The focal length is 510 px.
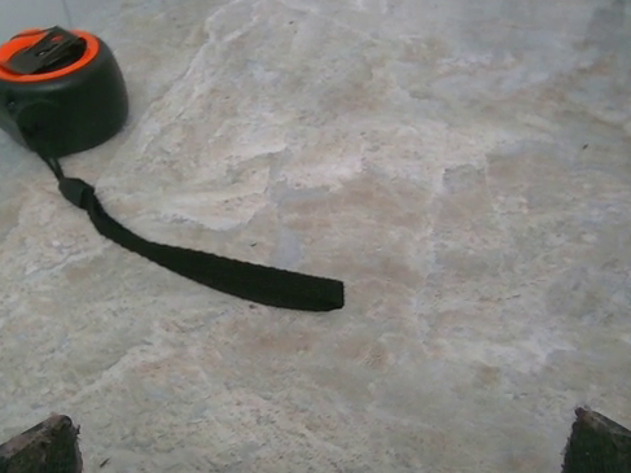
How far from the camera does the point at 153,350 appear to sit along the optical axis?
0.156 meters

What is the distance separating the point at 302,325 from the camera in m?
0.162

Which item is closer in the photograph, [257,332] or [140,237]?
[257,332]

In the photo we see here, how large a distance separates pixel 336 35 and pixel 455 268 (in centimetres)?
18.4

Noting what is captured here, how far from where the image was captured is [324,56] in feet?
0.941

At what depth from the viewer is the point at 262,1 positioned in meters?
0.339

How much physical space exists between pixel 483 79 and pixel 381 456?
0.207 m

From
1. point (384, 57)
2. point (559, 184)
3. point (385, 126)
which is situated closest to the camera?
point (559, 184)

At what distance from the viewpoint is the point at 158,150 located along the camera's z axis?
22.7cm

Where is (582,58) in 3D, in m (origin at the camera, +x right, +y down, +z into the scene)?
(0.147, -0.098, 0.284)

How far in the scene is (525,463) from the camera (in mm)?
131

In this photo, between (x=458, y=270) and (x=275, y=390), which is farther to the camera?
(x=458, y=270)

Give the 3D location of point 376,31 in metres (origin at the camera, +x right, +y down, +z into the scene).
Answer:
(0.036, -0.121, 0.307)

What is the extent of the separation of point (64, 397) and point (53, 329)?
2.6cm

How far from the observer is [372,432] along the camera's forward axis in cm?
13.7

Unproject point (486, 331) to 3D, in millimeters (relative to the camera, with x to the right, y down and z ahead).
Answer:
(55, 30, 160)

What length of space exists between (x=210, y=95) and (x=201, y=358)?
0.152 m

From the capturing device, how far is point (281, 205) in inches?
7.94

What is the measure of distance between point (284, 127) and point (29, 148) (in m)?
0.110

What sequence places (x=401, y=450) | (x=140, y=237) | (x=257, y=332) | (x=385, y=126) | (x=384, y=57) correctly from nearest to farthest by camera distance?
(x=401, y=450) → (x=257, y=332) → (x=140, y=237) → (x=385, y=126) → (x=384, y=57)

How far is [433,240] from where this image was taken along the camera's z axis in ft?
0.617

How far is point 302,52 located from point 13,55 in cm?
14.2
